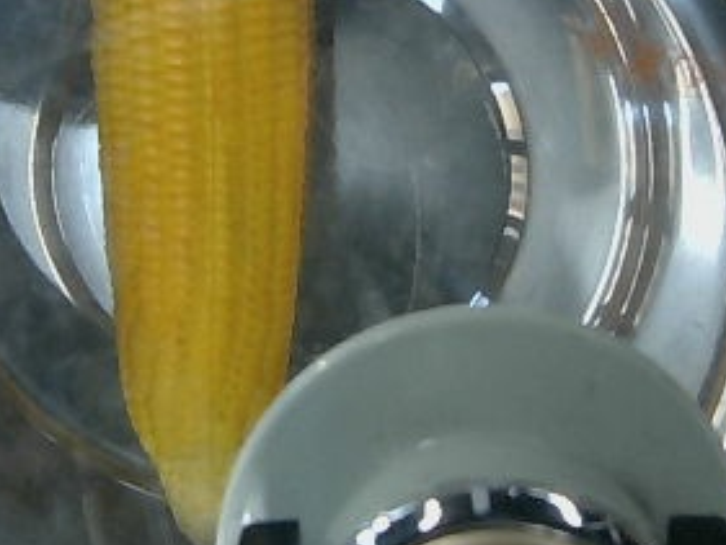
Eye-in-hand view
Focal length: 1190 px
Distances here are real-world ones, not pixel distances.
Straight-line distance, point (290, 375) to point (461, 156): 7 centimeters.
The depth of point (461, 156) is 31 centimeters.
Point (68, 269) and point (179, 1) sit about 7 centimeters from each other.
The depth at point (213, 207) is 28 centimeters.
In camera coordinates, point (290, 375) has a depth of 30 centimeters.
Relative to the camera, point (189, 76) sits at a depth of 27 centimeters.
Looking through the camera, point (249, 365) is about 30 centimeters away.
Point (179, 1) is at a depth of 26 centimeters.
